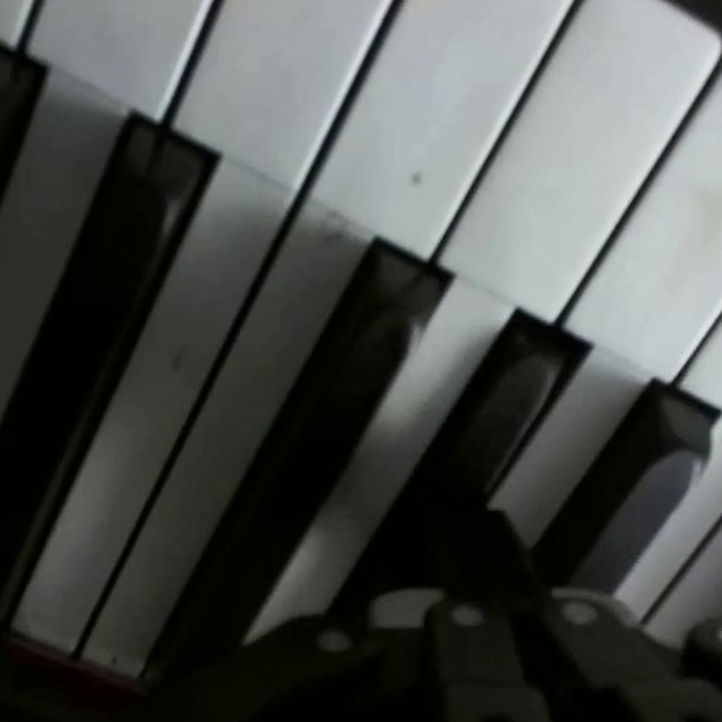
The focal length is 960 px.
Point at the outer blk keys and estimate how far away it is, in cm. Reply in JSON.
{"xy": [387, 339], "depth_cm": 15.2}
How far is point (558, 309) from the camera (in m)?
0.16
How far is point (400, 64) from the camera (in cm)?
14.5
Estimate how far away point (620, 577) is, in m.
0.17
